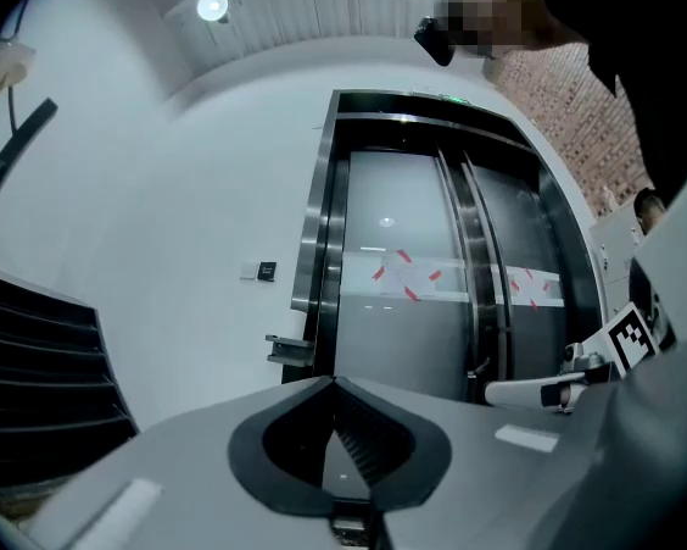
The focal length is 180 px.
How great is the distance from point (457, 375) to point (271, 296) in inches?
38.95

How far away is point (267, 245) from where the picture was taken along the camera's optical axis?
2.810 feet

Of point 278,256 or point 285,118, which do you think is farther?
point 285,118

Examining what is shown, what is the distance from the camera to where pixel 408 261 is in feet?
3.238

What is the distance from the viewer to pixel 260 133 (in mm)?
1223

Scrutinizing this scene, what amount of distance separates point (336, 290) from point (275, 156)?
3.256 feet

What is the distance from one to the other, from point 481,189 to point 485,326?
0.929m

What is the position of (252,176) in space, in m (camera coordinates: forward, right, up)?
(1.036, -0.577, 0.649)

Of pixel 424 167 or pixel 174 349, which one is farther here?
pixel 424 167

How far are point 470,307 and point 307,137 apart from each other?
149.4 cm

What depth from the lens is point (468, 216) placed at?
1066 mm

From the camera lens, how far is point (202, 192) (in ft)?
3.408

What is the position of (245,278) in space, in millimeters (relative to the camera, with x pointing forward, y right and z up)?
(807, -468, -14)

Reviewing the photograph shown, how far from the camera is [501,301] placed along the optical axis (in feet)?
2.857

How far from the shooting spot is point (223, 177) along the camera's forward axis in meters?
1.065

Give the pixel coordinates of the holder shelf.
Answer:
(288, 348)

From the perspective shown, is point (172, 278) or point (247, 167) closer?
point (172, 278)

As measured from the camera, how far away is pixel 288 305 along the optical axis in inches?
29.88
